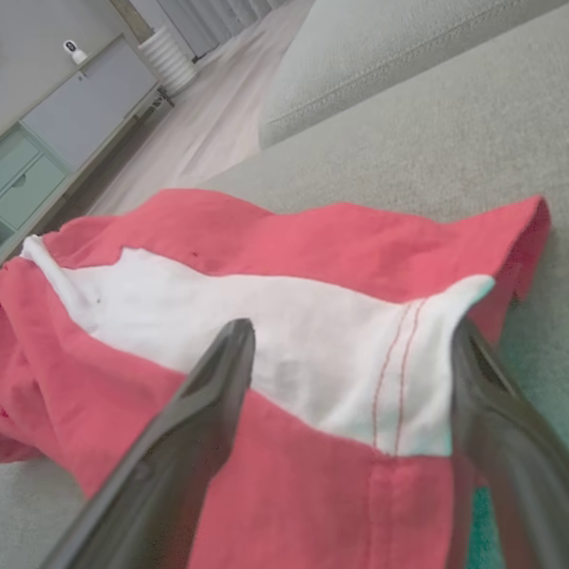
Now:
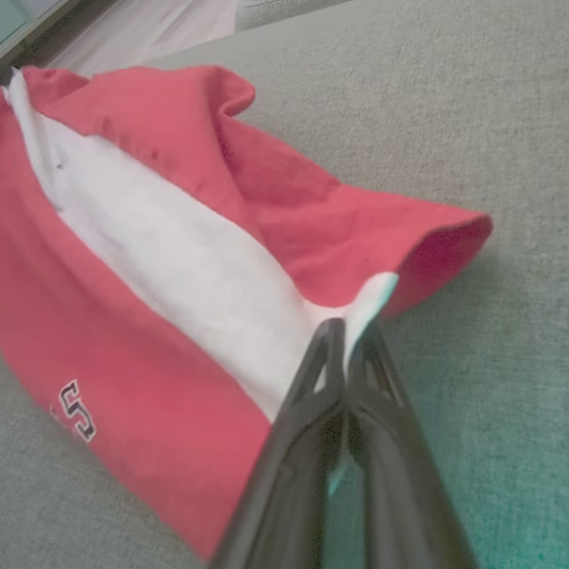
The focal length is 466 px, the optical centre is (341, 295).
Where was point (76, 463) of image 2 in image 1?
out of view
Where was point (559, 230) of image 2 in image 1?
out of view
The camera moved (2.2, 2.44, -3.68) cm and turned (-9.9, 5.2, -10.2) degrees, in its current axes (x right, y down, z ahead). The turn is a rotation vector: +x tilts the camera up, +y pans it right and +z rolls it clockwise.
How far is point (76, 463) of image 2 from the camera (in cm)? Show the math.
Match in image 1: out of view, so can't triangulate
Depth ≈ 16.2 cm
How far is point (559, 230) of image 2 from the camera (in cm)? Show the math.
Match in image 1: out of view, so can't triangulate
Depth ≈ 13.8 cm
